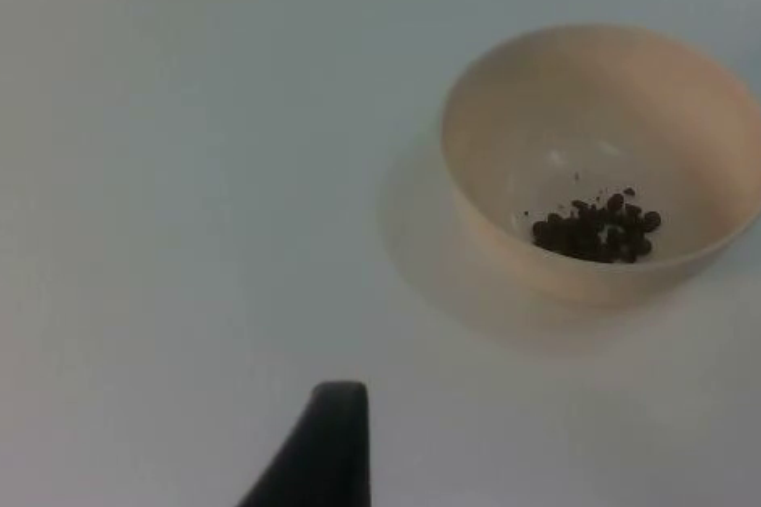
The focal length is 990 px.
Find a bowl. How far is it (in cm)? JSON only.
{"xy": [587, 110], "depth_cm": 50.1}
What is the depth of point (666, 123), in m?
0.487
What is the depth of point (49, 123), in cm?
53.9
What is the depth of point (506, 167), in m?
0.495
